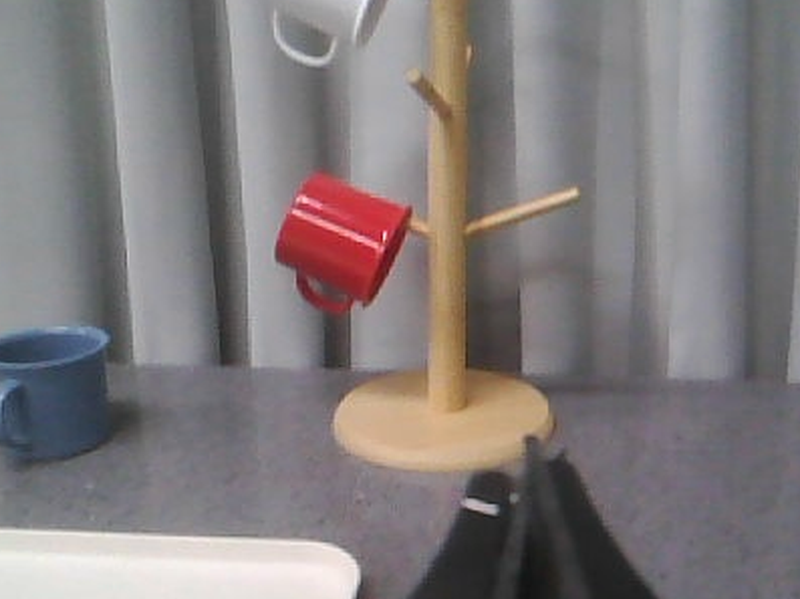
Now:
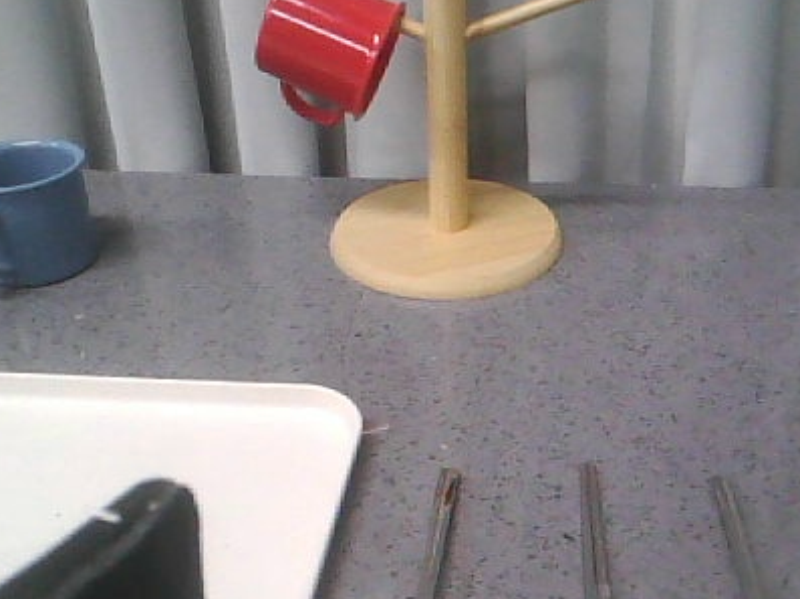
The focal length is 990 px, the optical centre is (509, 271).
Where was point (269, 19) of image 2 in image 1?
[289, 218]
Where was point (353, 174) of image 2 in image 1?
[355, 365]
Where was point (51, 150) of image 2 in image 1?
[78, 335]
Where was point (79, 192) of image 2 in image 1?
[99, 374]
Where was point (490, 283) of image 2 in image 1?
[485, 457]
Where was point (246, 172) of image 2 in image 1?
[254, 363]
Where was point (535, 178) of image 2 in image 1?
[528, 369]
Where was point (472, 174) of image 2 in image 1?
[469, 362]
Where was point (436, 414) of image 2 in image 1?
hidden
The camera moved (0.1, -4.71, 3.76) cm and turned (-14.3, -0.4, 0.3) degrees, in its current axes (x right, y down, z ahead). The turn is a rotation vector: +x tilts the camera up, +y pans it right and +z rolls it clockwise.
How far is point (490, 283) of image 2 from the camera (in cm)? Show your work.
In image 1: (485, 457)
Lens distortion: small
With the camera's turn undone = (485, 457) rotated by (14.3, 0.4, -0.3) degrees = (493, 208)
Disparity in y = 208 − 283 = -75 px
Pixels from centre = 208 − 271 = -63 px
Depth = (focal length × move down − pixels from centre × move ahead) / disparity = (990 × (-4.71) − (-63) × 3.76) / (-75) = (-4662.9 − (-236.88)) / (-75) = -4426.02 / (-75) = 59.0 cm
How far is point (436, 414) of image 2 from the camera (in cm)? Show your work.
In image 1: hidden, so can't triangulate
Depth by eye ≈ 49.2 cm
